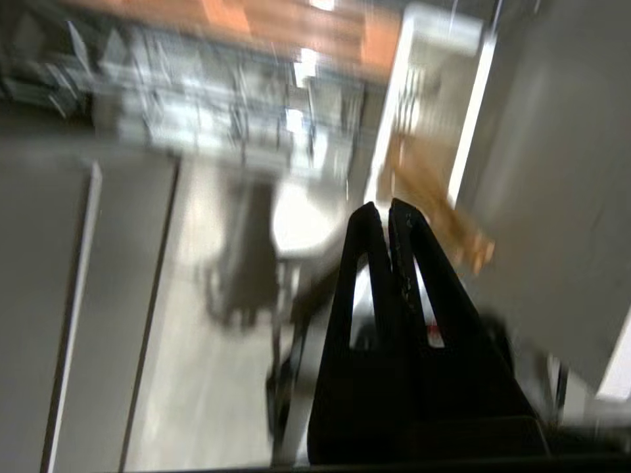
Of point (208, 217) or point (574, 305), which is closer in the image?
point (574, 305)

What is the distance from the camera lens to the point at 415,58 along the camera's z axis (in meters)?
0.33

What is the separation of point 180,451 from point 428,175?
956 mm

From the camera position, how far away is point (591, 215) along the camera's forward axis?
0.21 m

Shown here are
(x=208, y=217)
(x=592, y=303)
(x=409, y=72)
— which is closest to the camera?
(x=592, y=303)

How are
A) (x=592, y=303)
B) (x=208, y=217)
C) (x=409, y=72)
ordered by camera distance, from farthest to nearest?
(x=208, y=217), (x=409, y=72), (x=592, y=303)

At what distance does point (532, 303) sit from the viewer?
244 mm

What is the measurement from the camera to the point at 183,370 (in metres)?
0.97

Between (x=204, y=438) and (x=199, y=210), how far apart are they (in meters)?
0.54

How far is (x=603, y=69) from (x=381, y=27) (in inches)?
6.30

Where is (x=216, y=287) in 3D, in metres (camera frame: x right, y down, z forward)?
(-0.215, 0.111, 0.943)

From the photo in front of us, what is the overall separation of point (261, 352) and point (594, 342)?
2.810 feet

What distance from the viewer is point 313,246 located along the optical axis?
3.099ft

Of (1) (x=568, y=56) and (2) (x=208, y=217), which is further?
(2) (x=208, y=217)

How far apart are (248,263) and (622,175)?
80.7 cm

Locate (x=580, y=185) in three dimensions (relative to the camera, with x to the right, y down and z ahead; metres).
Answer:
(0.147, -0.029, 0.224)

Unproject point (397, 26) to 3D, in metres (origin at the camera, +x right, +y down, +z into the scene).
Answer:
(0.063, -0.161, 0.323)

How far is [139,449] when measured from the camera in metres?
1.00

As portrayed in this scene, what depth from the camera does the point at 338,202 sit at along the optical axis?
0.94 metres

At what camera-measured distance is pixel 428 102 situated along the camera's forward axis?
0.34m

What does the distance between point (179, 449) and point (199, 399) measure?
0.14 meters

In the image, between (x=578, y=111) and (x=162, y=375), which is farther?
(x=162, y=375)

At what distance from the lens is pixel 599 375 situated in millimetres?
181
